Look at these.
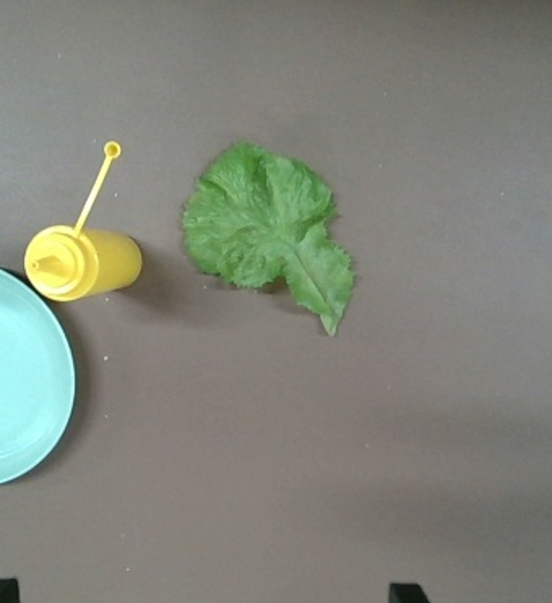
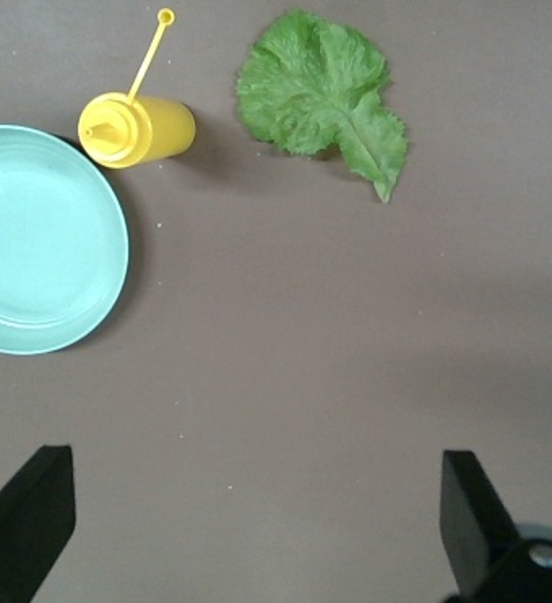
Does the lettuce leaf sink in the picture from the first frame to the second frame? No
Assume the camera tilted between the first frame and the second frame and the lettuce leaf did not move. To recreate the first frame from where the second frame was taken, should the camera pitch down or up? Up
